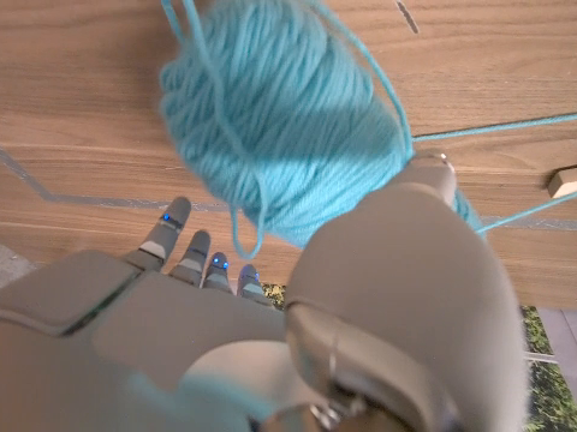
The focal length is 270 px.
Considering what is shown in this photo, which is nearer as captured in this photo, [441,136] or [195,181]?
[441,136]

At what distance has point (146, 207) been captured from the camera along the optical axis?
0.334 metres

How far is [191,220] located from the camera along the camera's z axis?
353mm

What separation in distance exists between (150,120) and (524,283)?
1.926ft

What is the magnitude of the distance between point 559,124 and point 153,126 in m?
0.323

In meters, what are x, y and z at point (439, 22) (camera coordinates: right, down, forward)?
(0.086, -0.104, 0.171)

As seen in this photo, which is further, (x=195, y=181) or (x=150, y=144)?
(x=195, y=181)

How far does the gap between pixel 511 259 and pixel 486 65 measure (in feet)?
1.056

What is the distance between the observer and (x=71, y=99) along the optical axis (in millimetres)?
208

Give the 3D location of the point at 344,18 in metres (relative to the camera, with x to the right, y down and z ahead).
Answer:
(0.032, -0.109, 0.168)

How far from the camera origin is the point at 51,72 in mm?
189

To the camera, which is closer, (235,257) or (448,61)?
(448,61)

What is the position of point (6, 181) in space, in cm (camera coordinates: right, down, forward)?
(-35.4, -4.0, 29.7)

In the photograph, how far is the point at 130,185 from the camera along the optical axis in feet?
0.976

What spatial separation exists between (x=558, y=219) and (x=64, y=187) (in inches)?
22.52

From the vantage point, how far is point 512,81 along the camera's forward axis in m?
0.201

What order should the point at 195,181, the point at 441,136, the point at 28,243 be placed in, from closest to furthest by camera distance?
the point at 441,136 < the point at 195,181 < the point at 28,243

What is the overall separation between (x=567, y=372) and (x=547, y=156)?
476mm

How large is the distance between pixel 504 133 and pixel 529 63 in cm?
5.6

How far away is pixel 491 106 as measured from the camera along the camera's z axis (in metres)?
0.215

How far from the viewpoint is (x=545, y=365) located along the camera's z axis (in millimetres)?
516

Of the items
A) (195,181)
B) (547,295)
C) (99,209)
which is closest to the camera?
(195,181)

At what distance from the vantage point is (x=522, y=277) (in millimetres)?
458
